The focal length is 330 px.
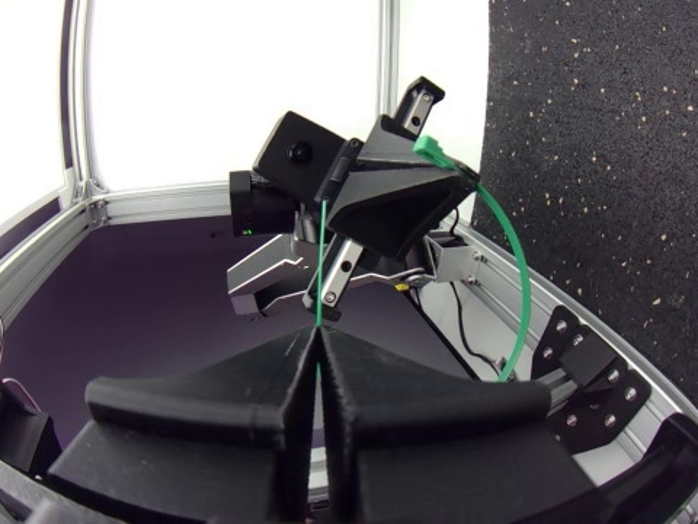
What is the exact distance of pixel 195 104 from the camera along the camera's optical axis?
0.636 metres

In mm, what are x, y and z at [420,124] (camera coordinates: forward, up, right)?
(190, 85, 46)

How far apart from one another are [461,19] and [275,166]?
0.494 metres

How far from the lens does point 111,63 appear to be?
514 mm

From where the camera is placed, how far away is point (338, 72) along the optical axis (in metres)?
0.699

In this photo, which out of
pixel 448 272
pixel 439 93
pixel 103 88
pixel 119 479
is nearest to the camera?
pixel 119 479

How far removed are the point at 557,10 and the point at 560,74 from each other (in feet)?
0.282

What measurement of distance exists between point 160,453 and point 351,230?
0.148 m

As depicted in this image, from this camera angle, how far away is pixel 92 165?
605mm

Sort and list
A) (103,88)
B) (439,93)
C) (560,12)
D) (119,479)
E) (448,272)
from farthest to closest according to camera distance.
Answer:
(103,88) > (448,272) > (560,12) > (439,93) > (119,479)

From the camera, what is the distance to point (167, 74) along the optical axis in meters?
0.582

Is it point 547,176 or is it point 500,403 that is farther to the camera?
point 547,176

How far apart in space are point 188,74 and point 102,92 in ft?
0.734

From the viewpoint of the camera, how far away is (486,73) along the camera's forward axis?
41.9cm

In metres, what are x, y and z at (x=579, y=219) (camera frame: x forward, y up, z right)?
(0.306, 0.044, 0.262)

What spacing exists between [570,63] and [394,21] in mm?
530

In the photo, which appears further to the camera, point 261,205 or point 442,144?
point 442,144

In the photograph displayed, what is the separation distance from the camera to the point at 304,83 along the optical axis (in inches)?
27.21

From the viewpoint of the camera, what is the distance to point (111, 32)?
47.6cm

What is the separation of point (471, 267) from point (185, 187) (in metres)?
0.622

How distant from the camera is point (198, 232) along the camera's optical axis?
265.0 centimetres

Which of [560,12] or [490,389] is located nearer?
[490,389]

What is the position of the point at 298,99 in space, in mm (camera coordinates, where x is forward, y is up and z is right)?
(705, 381, -113)
